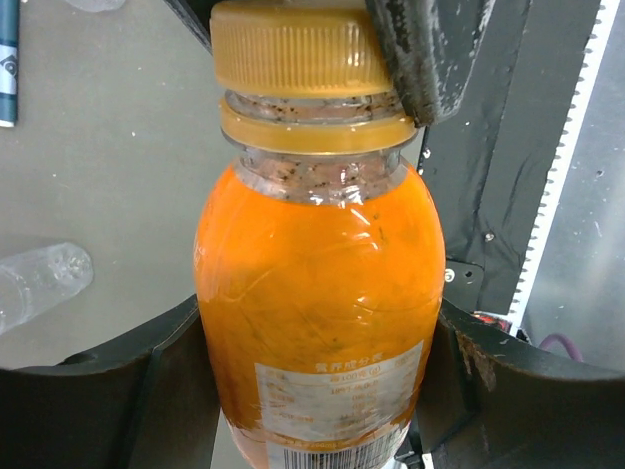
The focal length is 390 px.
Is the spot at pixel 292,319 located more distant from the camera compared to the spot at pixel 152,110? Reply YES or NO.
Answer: NO.
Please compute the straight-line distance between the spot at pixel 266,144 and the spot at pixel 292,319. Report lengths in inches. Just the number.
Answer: 1.3
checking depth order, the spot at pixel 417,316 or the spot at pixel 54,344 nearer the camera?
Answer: spot at pixel 417,316
